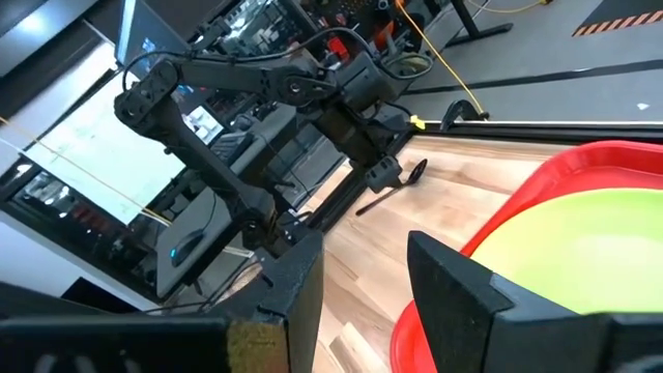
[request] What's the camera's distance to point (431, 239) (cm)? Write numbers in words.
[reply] Ten centimetres.
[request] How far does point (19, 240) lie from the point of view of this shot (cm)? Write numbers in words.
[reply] Two hundred sixty-nine centimetres.
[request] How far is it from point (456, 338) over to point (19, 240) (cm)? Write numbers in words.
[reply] Three hundred seventy-two centimetres.
